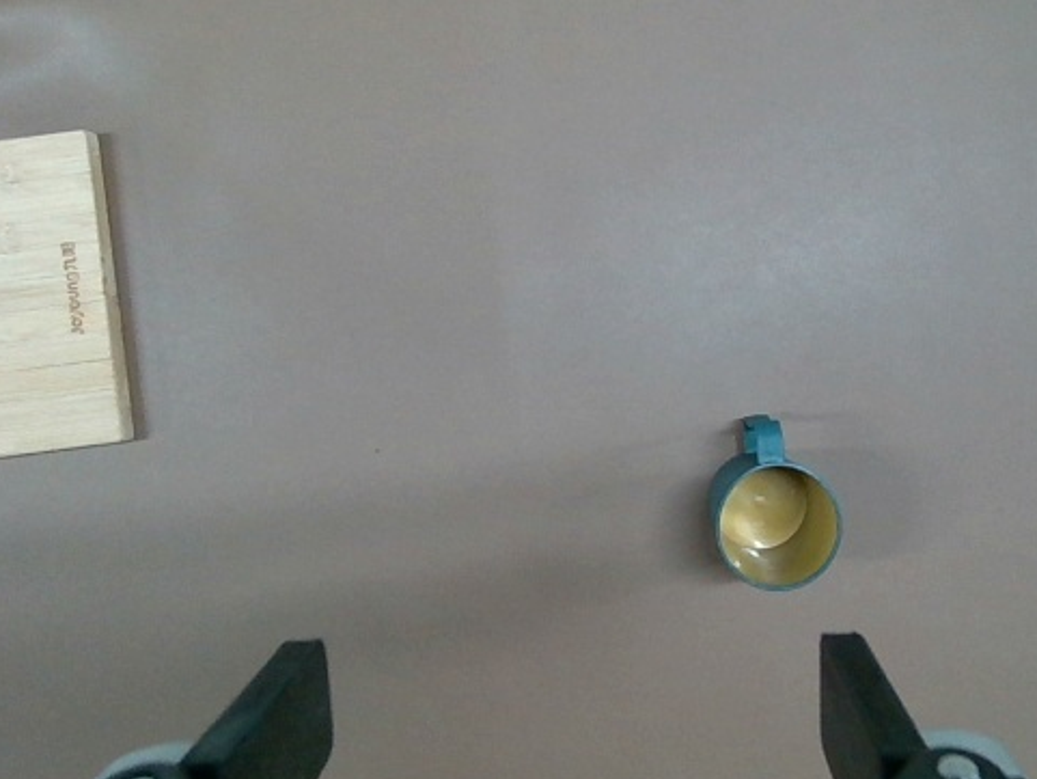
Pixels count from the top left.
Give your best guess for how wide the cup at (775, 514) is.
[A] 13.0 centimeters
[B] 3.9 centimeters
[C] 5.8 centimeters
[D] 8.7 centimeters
D
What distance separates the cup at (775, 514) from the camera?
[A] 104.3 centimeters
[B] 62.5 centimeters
B
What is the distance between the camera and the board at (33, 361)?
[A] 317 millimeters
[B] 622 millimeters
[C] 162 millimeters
B
